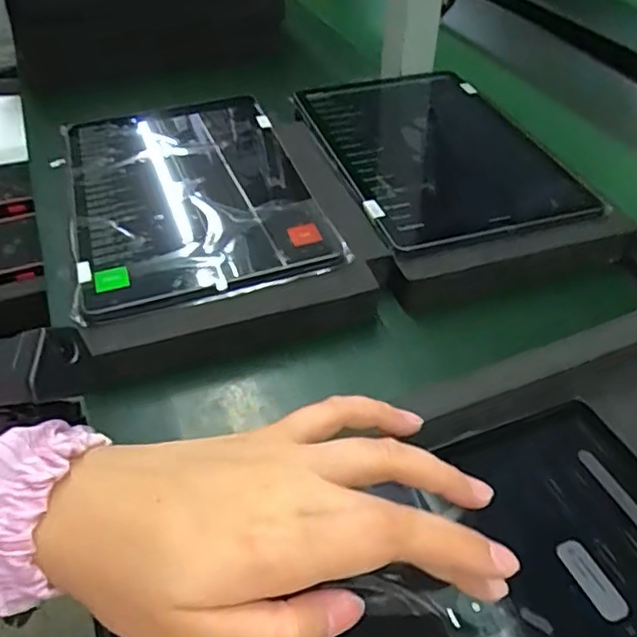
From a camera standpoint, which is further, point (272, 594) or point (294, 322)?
point (294, 322)

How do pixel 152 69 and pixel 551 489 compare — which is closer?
pixel 551 489

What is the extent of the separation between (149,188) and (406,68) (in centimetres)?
33.4

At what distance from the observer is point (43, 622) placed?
0.945 m

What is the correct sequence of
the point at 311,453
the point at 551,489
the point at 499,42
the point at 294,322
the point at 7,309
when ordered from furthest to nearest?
the point at 499,42 → the point at 7,309 → the point at 294,322 → the point at 551,489 → the point at 311,453

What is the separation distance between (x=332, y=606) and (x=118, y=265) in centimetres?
27.4

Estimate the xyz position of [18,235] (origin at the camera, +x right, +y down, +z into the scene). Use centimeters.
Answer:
(-26.9, -7.4, 55.9)

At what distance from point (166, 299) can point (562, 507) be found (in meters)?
0.251

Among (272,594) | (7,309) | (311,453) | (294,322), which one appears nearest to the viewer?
(272,594)

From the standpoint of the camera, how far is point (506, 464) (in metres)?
0.301

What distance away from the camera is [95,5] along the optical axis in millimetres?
684

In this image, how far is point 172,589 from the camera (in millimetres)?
192

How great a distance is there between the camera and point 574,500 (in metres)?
0.288

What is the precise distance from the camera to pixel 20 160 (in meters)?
0.634

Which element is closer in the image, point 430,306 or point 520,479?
point 520,479

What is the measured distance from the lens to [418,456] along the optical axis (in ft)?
0.754

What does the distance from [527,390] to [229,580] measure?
0.658 ft

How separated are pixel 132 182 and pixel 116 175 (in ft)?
0.069

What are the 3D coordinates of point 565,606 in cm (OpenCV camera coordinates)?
(10.2, 11.9, 24.9)

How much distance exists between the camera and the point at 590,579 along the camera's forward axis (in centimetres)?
25.8

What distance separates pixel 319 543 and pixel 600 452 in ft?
0.613

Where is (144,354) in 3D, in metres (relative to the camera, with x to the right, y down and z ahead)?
(-0.103, 0.021, 0.367)

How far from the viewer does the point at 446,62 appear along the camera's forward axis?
0.678 meters
